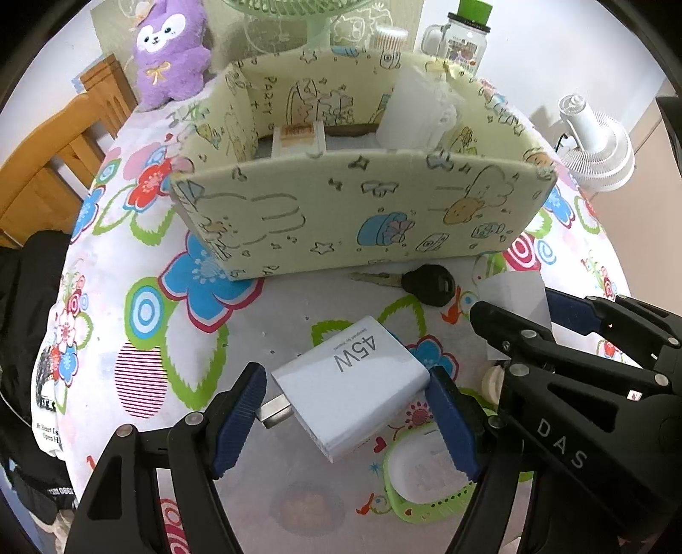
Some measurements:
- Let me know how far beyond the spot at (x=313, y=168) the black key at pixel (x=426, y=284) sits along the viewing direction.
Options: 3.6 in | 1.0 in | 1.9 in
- 3.6 in
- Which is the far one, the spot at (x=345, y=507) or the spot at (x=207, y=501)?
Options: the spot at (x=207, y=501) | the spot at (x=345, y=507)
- the spot at (x=345, y=507)
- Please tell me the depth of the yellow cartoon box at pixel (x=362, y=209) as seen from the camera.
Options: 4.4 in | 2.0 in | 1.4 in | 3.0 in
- 4.4 in
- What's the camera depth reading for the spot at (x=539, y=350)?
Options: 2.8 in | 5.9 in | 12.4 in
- 2.8 in
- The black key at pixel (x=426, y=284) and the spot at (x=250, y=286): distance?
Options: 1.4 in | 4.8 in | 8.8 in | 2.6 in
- 4.8 in
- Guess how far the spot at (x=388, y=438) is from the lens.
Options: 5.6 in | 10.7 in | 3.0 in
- 5.6 in
